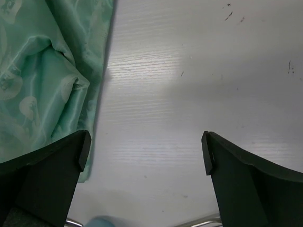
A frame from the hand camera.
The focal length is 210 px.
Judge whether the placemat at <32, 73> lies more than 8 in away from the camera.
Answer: yes
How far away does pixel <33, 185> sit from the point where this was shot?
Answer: 8.7 cm.
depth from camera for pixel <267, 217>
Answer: I'd say 6.8 cm.
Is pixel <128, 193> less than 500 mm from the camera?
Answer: yes
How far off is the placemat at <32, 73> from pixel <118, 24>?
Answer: I get 14.1 cm.
